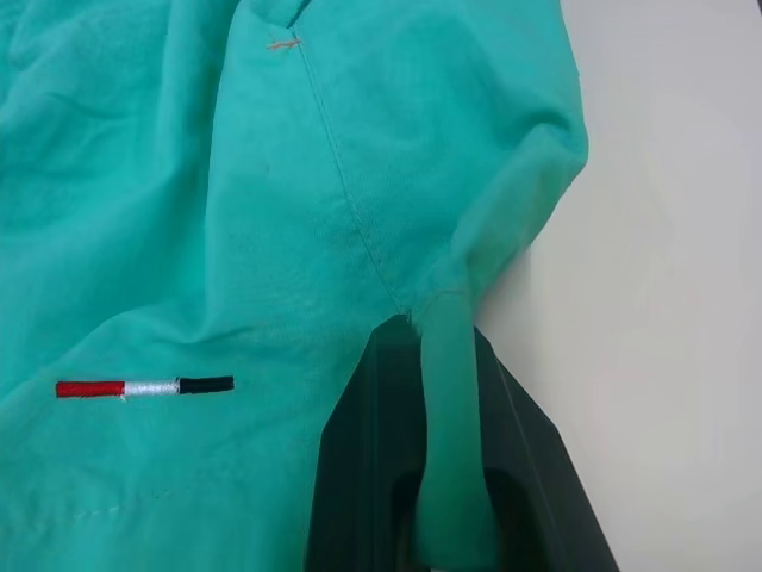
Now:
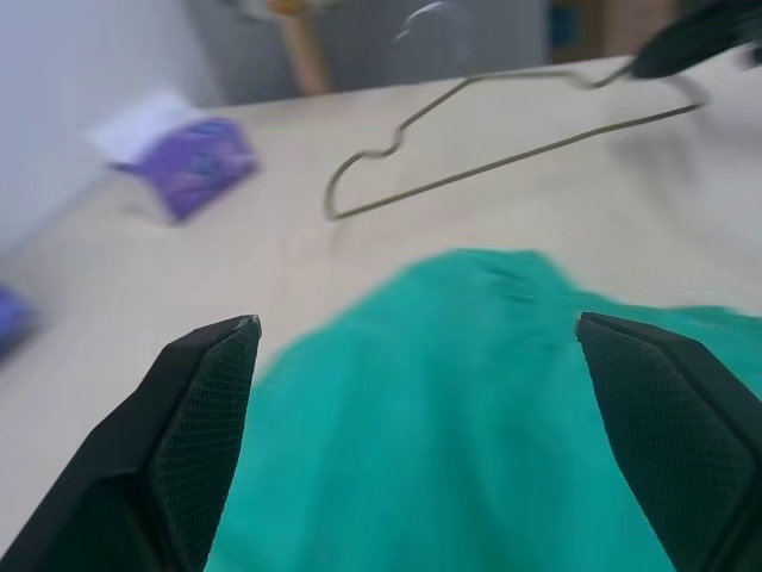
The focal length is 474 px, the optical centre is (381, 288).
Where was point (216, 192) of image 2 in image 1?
out of view
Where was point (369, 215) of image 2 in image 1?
out of view
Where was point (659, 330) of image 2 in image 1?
on the gripper
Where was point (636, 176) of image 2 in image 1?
out of view
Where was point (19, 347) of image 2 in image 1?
out of view
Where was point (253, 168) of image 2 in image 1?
out of view
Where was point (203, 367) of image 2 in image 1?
on the gripper
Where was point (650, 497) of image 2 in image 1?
on the gripper
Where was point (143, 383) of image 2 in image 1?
on the gripper
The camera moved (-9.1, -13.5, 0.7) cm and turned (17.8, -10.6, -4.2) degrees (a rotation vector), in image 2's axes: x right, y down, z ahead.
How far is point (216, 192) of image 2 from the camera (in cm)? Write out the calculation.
In image 1: out of view, so can't triangulate
Depth by eye: about 50.4 cm
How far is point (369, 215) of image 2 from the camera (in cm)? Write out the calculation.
In image 1: out of view, so can't triangulate
Depth by eye: about 41.0 cm
